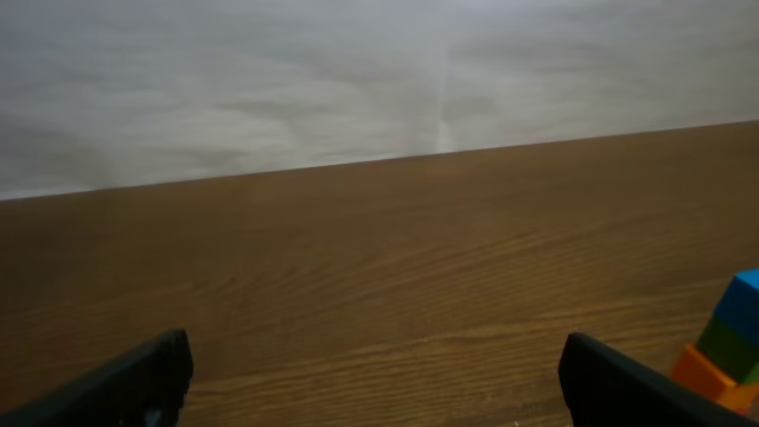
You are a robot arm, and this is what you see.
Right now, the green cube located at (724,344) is 23 centimeters from the gripper tips.
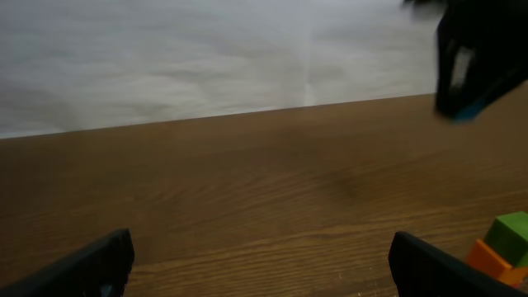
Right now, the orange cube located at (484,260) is 24 centimeters from the gripper tips.
